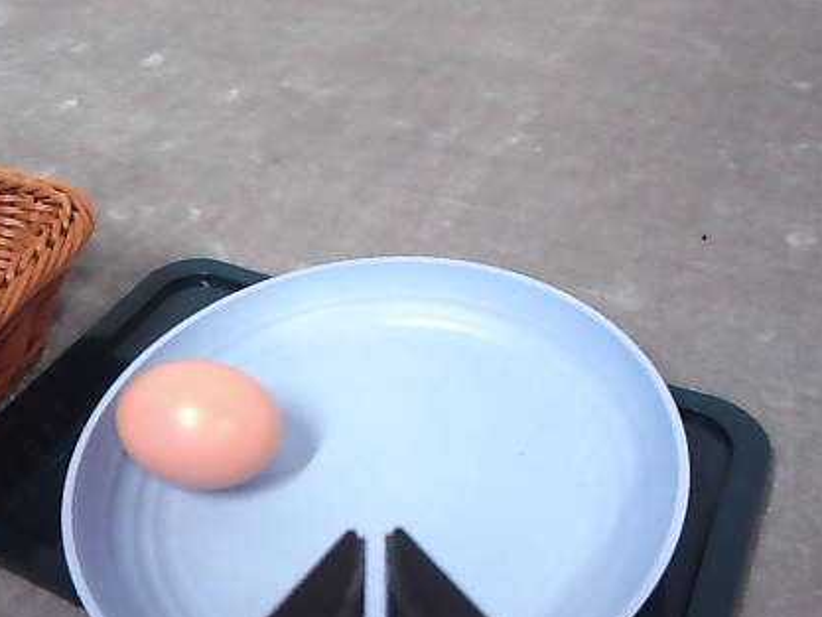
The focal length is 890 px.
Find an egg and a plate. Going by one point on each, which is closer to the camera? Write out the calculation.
Egg: at (200, 422), depth ≈ 29.0 cm
Plate: at (466, 405), depth ≈ 32.9 cm
Compare the depths: 29.0 < 32.9
Closer to the camera: egg
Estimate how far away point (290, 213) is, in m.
0.447
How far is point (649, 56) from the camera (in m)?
0.537
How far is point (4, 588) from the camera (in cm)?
29.9
